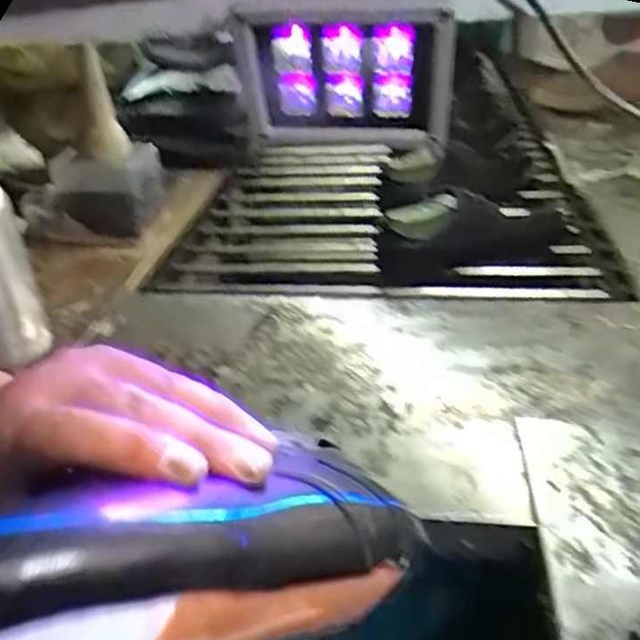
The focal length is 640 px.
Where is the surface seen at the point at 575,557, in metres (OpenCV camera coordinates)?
(0.162, 0.150, 0.410)

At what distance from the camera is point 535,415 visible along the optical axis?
0.53 metres

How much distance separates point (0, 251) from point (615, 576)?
57.2 centimetres

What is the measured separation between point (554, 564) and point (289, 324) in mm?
354

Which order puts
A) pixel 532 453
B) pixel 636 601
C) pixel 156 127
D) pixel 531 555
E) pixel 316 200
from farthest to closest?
pixel 156 127 > pixel 316 200 > pixel 532 453 > pixel 531 555 > pixel 636 601

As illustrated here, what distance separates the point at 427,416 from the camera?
532mm

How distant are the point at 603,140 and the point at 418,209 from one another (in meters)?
0.61

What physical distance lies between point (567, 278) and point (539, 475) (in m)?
0.42

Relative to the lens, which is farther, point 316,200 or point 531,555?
point 316,200

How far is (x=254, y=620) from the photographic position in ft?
0.73

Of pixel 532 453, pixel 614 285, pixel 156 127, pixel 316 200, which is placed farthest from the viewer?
pixel 156 127

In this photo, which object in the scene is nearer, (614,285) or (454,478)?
(454,478)

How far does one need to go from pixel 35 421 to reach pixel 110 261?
2.135ft

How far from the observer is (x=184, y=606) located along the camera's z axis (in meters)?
0.19

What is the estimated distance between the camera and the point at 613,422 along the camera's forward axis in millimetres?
510

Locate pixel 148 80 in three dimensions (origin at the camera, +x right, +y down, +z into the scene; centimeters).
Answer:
(-38.5, -53.6, 141.1)

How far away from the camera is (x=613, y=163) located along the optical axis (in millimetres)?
1163

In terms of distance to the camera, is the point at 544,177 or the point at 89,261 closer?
the point at 89,261

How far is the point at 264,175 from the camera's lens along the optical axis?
125.0 centimetres

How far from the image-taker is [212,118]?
1.29 metres

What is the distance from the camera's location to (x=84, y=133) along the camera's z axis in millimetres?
818

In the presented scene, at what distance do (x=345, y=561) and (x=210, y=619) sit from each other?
0.201 feet

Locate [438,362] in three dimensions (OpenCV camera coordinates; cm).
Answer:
(11.2, 4.0, 60.6)
